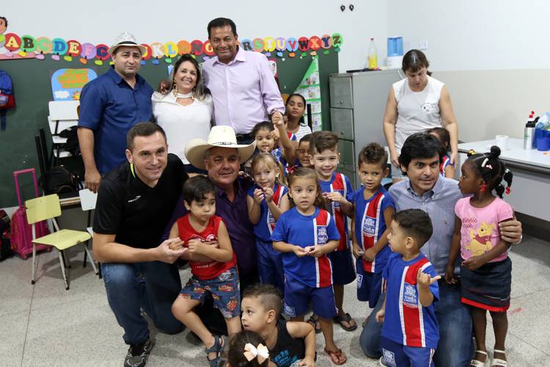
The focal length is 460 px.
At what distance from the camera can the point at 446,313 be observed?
218cm

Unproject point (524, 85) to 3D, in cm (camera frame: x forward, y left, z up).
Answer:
(392, -215, 84)

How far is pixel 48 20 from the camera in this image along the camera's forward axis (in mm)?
4293

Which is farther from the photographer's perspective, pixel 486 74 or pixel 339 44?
pixel 339 44

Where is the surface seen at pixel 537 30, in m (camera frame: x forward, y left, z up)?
(3.76, -2.17, 1.26)

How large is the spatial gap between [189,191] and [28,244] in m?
2.66

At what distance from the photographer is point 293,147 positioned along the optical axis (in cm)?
324

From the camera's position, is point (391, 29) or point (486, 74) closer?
point (486, 74)

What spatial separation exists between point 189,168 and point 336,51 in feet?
10.5

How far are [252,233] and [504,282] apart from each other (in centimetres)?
130

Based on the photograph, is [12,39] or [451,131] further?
[12,39]

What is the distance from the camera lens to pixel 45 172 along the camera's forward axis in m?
4.22

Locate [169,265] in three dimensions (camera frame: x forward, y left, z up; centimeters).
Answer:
(261, 61, -47)

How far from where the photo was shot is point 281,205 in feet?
8.07

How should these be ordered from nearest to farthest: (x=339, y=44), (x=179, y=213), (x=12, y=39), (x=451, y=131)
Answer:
(x=179, y=213), (x=451, y=131), (x=12, y=39), (x=339, y=44)

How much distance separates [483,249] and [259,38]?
3.80 meters

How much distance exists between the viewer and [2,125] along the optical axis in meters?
4.30

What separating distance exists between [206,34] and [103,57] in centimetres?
109

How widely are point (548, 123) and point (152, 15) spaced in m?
3.74

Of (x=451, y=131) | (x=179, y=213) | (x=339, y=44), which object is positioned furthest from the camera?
(x=339, y=44)

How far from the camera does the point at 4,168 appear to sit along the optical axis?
4375mm

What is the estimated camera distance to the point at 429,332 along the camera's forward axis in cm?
190

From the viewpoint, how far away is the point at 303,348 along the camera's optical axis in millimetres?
2150
